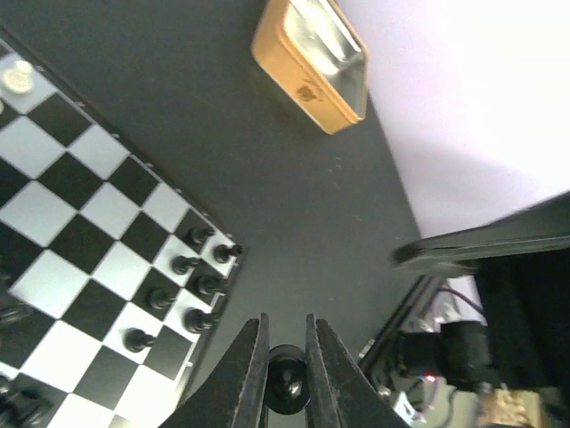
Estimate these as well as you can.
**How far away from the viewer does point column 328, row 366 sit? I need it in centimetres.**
Approx. 6.5 centimetres

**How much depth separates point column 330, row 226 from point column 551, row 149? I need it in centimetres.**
Approx. 11.9 centimetres

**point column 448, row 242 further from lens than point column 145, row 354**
Nope

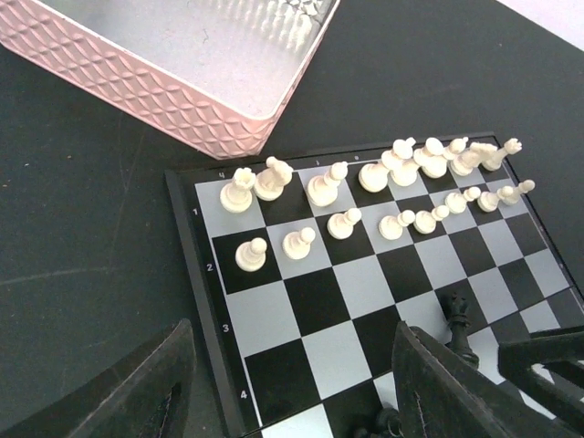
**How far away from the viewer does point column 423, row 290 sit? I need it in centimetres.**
Approx. 22.2 centimetres

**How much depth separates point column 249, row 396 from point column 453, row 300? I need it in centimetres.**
Approx. 5.3 centimetres

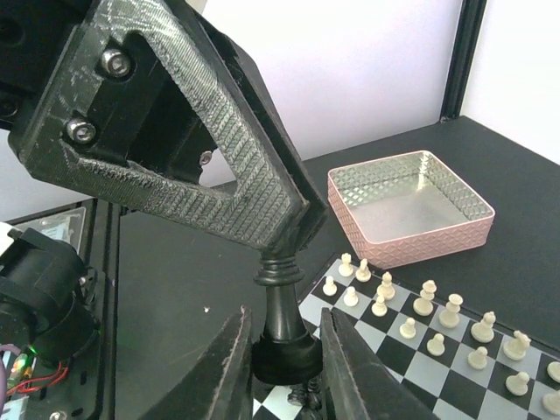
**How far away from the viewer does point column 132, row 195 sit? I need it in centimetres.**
Approx. 9.1 centimetres

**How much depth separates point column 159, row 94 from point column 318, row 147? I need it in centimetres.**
Approx. 63.0 centimetres

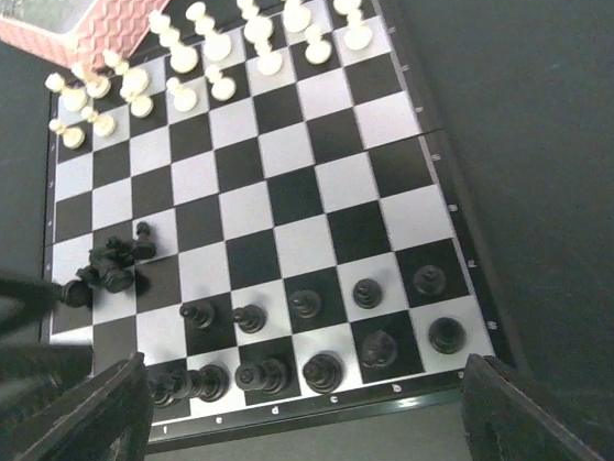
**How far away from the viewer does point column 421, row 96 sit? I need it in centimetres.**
Approx. 25.9 centimetres

